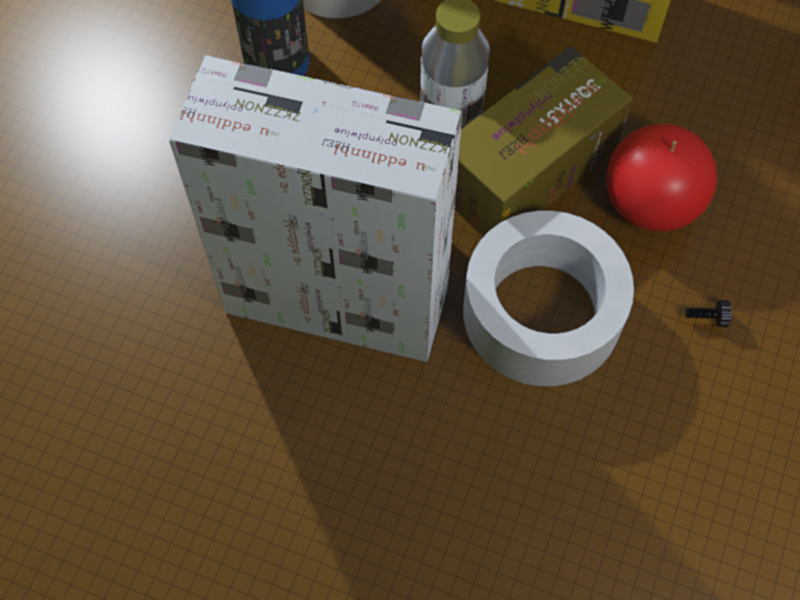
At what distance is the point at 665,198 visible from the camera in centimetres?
78.1

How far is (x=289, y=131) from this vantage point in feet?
2.00

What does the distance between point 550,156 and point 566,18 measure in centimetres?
19.0

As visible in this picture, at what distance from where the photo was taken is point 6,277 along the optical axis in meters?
0.82

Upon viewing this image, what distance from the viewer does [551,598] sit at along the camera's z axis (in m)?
0.72

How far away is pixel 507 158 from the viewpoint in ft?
2.58

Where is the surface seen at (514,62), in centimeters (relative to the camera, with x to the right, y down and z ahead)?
(9.2, -19.1, 90.4)

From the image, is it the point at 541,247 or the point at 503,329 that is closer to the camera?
the point at 503,329

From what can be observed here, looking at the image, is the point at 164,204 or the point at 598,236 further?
the point at 164,204

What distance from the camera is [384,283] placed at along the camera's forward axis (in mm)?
697

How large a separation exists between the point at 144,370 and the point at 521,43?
39.8 cm

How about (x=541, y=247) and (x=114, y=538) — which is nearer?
(x=114, y=538)

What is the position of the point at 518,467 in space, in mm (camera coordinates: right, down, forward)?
(80, 113, 758)

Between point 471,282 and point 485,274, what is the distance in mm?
11

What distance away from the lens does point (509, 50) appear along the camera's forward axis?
910 mm

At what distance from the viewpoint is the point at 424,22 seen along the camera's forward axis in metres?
0.92

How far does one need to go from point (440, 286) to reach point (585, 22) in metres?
0.30
